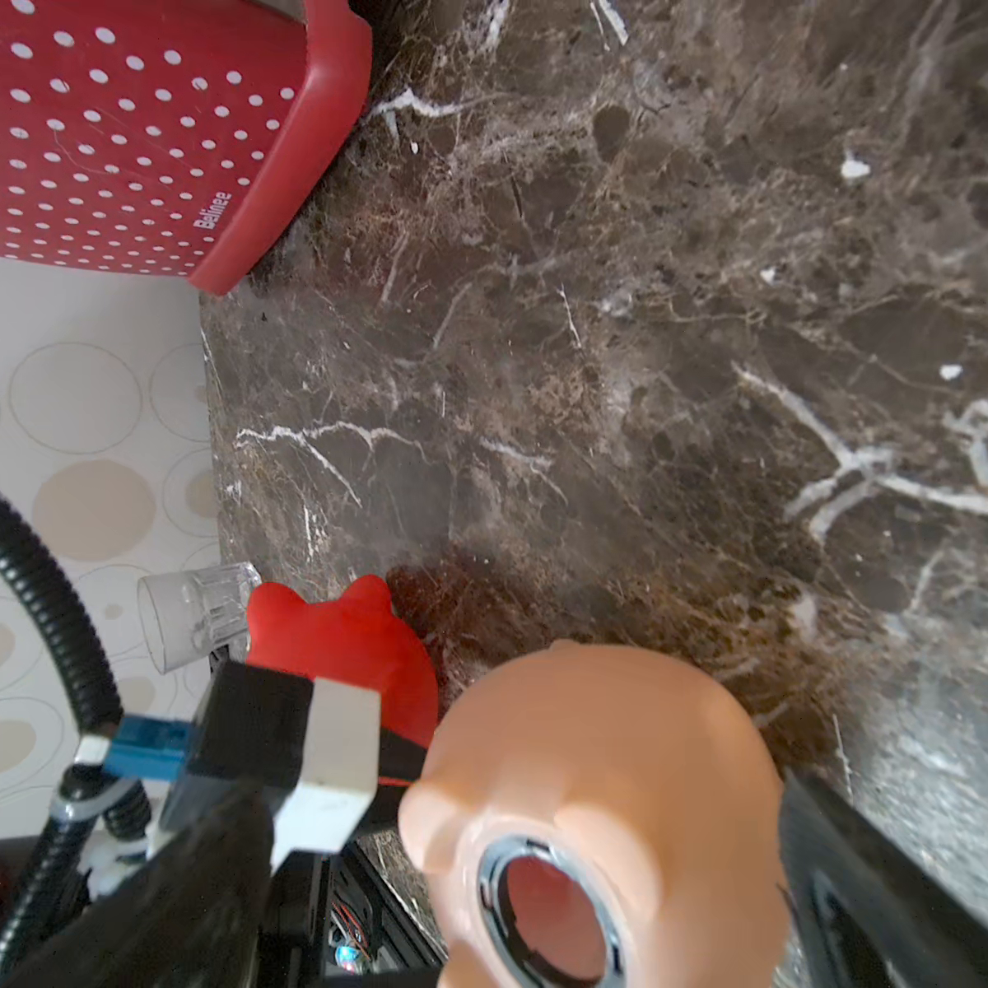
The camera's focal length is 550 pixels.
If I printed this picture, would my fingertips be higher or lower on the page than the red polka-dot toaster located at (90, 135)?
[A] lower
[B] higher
A
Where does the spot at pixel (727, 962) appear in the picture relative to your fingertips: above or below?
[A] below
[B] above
A
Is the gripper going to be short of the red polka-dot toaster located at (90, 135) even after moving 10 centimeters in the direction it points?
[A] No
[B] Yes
B
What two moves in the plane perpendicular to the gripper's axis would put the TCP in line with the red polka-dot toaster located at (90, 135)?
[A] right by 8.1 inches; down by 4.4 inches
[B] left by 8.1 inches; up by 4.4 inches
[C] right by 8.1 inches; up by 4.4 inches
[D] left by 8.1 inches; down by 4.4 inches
B
